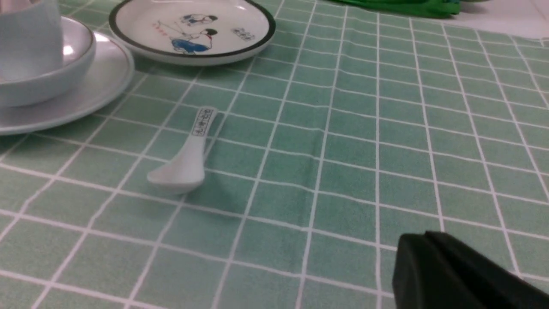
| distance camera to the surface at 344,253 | 26.7cm |
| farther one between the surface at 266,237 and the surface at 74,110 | the surface at 74,110 |
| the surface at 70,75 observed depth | 31.3cm |
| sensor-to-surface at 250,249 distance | 26.1cm |
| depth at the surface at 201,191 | 29.5cm |
